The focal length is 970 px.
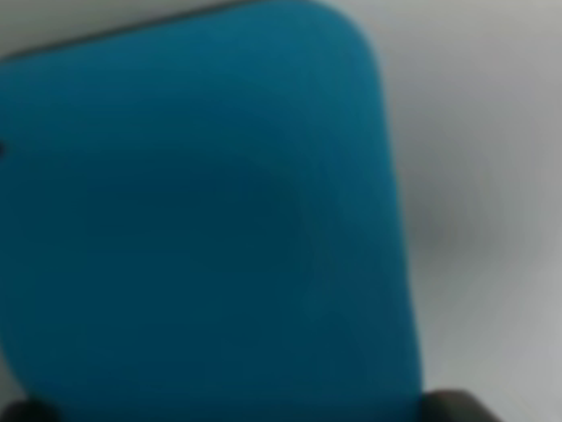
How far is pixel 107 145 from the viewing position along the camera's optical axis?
0.366 feet

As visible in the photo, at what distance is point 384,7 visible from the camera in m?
0.119

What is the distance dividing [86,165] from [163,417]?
0.032 meters

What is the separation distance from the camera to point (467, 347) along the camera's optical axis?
0.436ft

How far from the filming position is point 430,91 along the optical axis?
123 mm

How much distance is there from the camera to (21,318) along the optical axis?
0.372ft

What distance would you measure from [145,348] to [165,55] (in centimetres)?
3.5

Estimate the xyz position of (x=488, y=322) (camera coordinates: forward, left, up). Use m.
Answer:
(0.132, -0.027, -0.015)

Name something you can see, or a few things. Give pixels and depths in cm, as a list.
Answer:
- eraser [176, 263]: 11.5 cm

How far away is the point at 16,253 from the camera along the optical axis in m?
0.112

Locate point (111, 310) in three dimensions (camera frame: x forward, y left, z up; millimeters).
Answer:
(115, 20, -12)

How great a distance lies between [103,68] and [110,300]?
2.7 centimetres

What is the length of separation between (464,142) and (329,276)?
0.025m

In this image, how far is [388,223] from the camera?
0.385 ft

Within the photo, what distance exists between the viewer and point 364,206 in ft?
0.382
